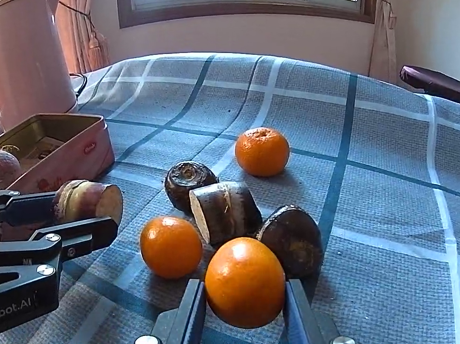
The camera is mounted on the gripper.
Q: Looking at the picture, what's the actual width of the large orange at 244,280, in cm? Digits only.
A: 3.2
